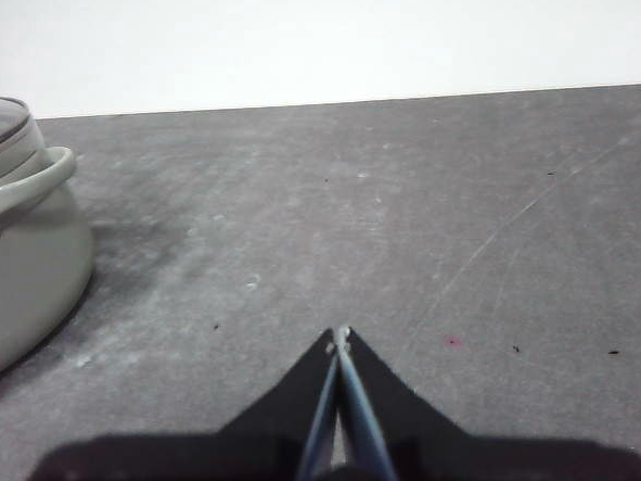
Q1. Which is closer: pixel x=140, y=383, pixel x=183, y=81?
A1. The nearer one is pixel x=140, y=383.

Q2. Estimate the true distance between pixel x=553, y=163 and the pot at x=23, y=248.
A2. I'd say 46.3 cm.

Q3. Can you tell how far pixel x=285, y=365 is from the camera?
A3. 30.1 cm from the camera.

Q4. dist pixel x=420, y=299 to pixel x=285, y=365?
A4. Best guess: 10.4 cm.

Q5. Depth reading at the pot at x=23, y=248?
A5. The pot at x=23, y=248 sits about 30.5 cm away.

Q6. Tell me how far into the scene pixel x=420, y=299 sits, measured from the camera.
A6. About 33.6 cm from the camera.

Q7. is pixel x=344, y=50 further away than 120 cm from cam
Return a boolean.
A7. false

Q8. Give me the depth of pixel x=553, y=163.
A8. That's 49.0 cm.

